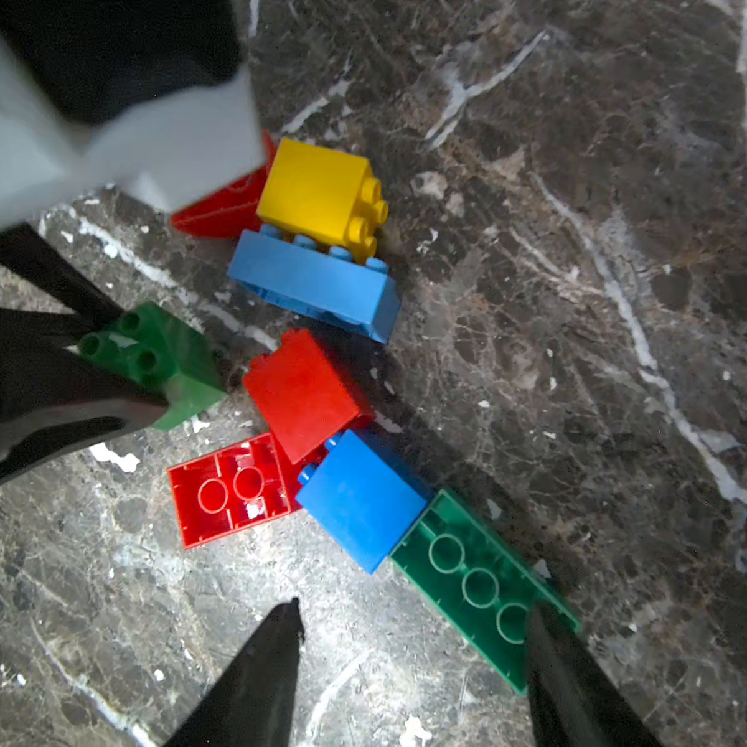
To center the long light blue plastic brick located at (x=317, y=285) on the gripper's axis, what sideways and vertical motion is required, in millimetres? left 35 mm / up 47 mm
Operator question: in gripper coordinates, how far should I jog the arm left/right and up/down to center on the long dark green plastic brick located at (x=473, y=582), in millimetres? right 25 mm / down 42 mm
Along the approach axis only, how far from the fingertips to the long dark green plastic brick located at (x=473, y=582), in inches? 1.8 in
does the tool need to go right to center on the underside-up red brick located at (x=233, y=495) nope
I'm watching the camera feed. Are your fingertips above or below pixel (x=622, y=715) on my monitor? above
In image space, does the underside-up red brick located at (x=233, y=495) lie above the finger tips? yep
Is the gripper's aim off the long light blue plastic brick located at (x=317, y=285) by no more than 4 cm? nope
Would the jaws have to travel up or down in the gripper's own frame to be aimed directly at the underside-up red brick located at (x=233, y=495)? down
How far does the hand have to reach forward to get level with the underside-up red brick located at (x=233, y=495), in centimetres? 7.1 cm
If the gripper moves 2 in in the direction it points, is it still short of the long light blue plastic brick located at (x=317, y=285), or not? yep
